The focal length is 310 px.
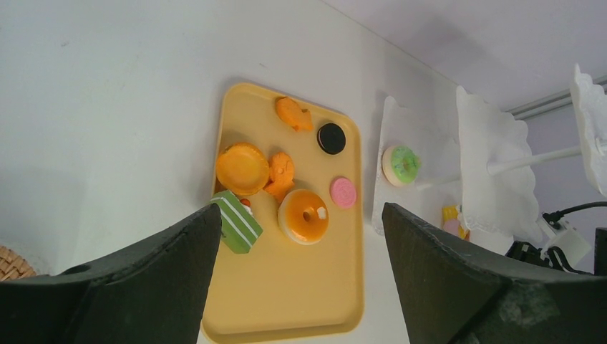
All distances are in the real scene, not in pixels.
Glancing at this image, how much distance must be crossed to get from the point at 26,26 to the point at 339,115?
37.5 cm

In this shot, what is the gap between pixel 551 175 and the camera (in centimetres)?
71.5

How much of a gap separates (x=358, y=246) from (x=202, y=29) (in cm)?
36.5

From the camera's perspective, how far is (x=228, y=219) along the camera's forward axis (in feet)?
1.046

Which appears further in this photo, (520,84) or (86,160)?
(520,84)

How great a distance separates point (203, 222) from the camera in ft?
0.402

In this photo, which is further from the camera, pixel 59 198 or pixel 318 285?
pixel 318 285

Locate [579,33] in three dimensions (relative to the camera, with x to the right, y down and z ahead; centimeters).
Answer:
(49.8, -25.3, 55.4)

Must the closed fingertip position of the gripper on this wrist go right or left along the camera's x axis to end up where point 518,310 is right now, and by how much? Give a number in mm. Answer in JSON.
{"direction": "right", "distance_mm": 41}

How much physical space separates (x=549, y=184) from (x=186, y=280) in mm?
865

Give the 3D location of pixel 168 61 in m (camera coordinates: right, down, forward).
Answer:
(-0.162, -0.132, 0.363)

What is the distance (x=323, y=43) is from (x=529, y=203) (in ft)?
1.344

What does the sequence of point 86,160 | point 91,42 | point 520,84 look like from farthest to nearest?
point 520,84
point 91,42
point 86,160

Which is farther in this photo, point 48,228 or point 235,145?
point 235,145

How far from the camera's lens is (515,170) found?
1.545ft

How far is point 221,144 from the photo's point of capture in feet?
1.220

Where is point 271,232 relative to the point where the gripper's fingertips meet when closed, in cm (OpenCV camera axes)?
(-4.0, 5.6, 23.0)

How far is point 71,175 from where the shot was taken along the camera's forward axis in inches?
11.30

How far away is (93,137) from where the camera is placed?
0.304 meters

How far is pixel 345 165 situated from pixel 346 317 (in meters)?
0.214

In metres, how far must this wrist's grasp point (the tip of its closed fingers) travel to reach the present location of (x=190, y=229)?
0.056

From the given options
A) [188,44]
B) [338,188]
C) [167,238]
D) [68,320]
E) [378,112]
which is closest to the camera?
[68,320]

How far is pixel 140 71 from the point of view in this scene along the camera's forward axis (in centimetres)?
34.3

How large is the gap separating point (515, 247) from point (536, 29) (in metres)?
0.413

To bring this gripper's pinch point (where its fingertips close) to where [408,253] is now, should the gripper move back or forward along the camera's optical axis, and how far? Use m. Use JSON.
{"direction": "back", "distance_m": 0.035}

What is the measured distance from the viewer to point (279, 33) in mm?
465

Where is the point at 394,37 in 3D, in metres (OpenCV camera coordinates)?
(0.177, -0.267, 0.604)
